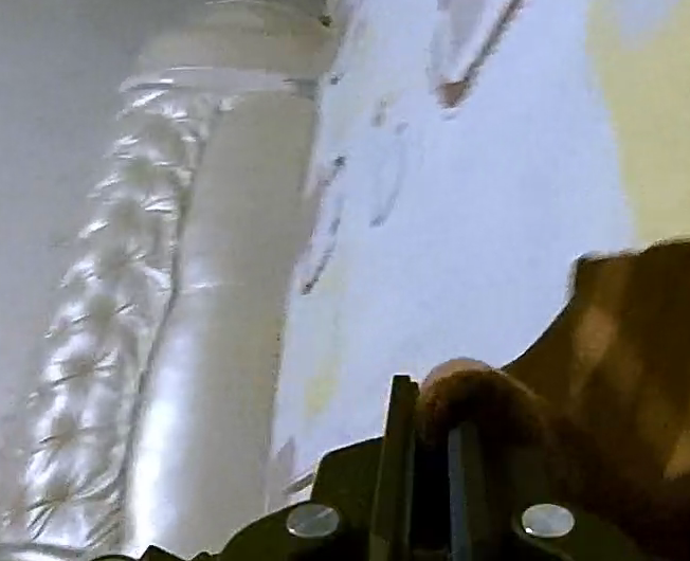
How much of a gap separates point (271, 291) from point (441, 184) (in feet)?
2.881

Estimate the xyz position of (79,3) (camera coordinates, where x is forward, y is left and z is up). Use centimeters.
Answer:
(186.7, 88.2, 86.5)

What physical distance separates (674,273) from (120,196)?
57.34 inches

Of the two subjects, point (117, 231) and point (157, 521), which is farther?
point (117, 231)

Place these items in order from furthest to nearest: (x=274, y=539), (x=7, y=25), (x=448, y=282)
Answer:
(x=7, y=25) > (x=448, y=282) > (x=274, y=539)

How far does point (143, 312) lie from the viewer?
4.378 feet

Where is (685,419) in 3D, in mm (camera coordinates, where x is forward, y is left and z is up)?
(177, -101, -44)

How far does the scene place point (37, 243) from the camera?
1559 mm

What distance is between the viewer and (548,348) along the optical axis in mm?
272

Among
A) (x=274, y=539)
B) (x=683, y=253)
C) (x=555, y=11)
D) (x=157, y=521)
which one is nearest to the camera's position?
(x=274, y=539)

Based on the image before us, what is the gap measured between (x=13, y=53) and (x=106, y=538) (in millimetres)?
1460

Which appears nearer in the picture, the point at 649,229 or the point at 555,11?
the point at 649,229

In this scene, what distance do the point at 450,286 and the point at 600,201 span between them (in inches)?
6.97

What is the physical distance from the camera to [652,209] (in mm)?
221

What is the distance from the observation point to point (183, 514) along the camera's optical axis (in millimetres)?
1119

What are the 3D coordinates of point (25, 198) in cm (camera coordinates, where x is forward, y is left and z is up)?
(160.1, 85.9, 20.2)

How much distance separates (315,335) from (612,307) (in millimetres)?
728

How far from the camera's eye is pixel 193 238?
1405 millimetres

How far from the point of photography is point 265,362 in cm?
126.7

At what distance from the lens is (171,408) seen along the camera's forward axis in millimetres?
1222

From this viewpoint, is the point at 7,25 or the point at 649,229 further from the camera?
the point at 7,25

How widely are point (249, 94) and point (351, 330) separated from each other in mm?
1023

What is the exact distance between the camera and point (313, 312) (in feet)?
3.306
